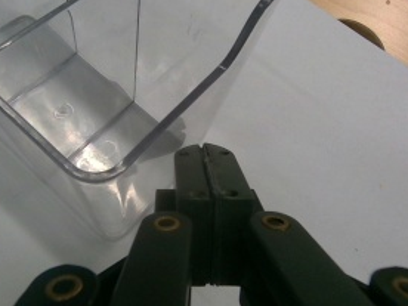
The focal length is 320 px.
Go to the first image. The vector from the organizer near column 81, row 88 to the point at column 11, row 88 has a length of 3cm.
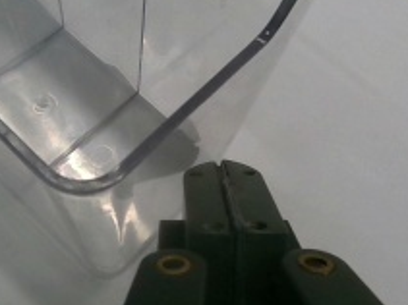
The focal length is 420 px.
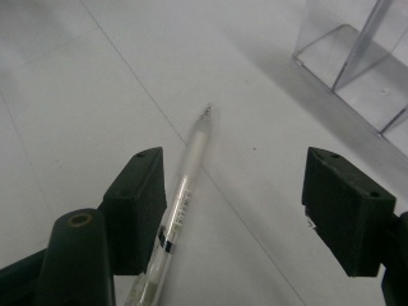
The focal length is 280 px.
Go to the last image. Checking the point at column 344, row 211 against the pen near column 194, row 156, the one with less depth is the point at column 344, row 211.
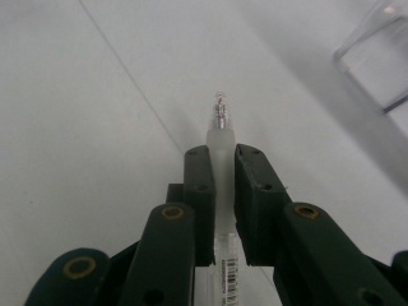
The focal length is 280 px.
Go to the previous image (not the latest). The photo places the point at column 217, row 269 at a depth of 15cm.
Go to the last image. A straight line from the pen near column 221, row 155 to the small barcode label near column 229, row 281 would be 4cm long.
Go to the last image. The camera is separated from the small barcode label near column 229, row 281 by 9cm.
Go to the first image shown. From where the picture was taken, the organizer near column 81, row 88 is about 16cm away.
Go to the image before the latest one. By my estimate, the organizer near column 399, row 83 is 18cm from the camera.
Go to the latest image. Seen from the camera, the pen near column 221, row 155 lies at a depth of 10cm.
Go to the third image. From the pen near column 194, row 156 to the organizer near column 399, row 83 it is 15cm.
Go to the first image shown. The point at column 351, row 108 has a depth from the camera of 19cm.
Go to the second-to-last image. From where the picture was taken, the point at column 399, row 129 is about 17cm away.
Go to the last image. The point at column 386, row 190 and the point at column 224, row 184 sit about 9cm from each other.
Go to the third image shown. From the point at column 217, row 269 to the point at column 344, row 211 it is 9cm.
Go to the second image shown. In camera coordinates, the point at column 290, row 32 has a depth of 19cm.
